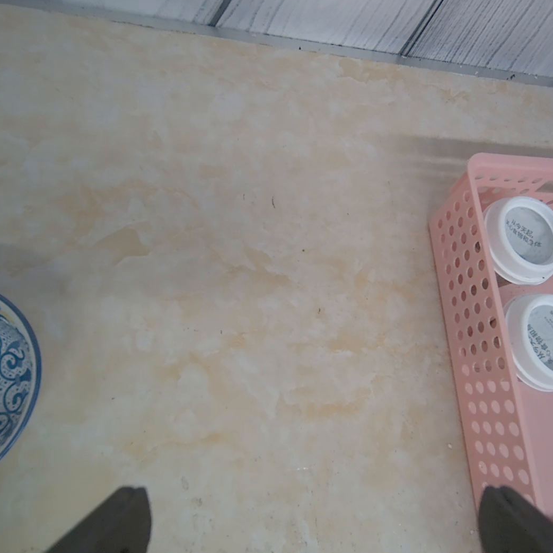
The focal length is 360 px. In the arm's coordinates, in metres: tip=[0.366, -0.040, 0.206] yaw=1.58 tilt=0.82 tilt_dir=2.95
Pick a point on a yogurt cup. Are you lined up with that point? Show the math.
Yogurt cup: at (547, 327)
Spot straight below the gripper: (249, 447)
Error right in the image ≈ 0.220 m
Error up in the image ≈ 0.082 m
Image right, in the arm's axes = (cos(yaw), sin(yaw)) = (cos(1.58), sin(1.58)) = (-0.009, 1.000)
Image up, in the arm's axes = (-sin(yaw), cos(yaw)) = (-1.000, -0.009)
Move = error right × image right + error up × image up = 0.220 × (-0.009, 1.000) + 0.082 × (-1.000, -0.009) = (-0.084, 0.219) m
Target = tip + move = (0.366, -0.040) + (-0.084, 0.219) = (0.282, 0.179) m
Length of the move = √((-0.084)² + 0.219²) = 0.235 m
Lined up (within 0.02 m)? 0.235 ≥ 0.02, so no
